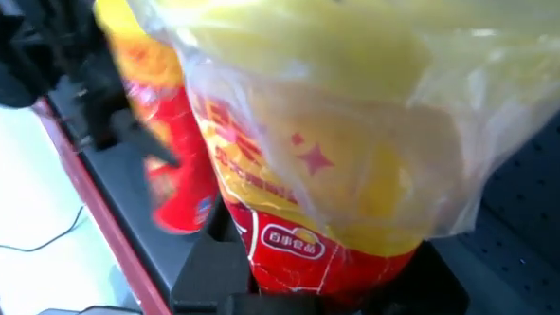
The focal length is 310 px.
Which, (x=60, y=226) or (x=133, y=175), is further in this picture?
(x=60, y=226)

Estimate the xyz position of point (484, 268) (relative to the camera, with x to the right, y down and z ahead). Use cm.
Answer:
(24.6, 13.3, 37.4)

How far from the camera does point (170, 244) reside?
1.150ft

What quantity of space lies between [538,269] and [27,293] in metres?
1.663

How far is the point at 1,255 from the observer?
1.315 meters

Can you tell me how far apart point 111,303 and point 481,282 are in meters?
1.334

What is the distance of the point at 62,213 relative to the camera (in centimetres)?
141.1

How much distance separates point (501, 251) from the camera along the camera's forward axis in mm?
363

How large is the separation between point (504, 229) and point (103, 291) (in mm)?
1412

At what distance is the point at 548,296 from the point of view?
1.126 feet

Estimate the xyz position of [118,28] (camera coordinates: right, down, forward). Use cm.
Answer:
(-9.6, -7.7, 18.2)

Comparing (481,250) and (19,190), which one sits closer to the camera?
(481,250)

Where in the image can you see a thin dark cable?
[45, 244]

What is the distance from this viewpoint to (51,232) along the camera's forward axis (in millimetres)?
1364

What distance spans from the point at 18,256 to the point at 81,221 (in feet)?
0.921

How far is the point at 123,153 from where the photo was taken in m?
0.414

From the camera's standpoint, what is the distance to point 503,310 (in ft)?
1.160

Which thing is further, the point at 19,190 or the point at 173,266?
the point at 19,190
